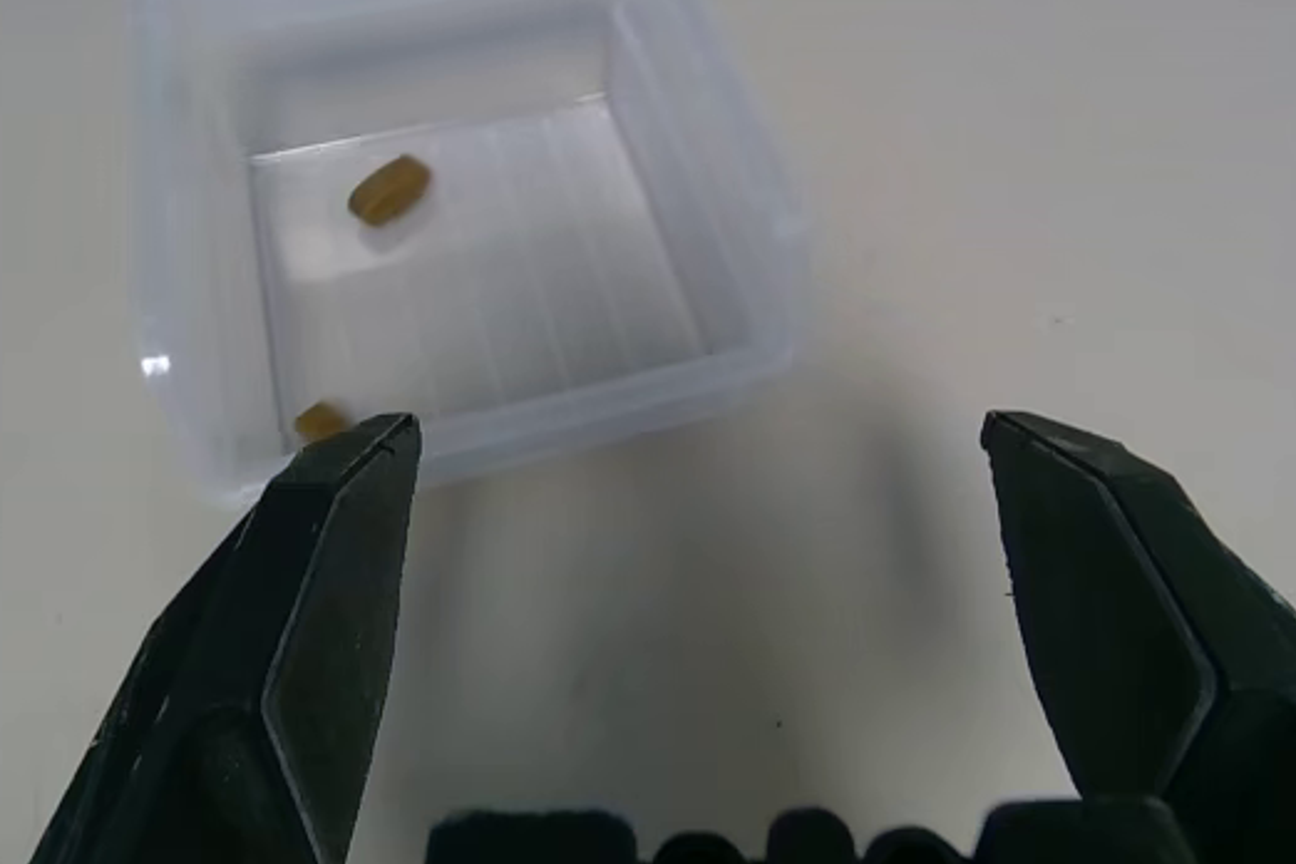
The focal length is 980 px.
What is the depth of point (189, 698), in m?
0.076
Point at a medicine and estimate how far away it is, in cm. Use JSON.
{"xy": [393, 192], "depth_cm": 19.0}
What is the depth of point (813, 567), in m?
0.162
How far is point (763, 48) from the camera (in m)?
0.236
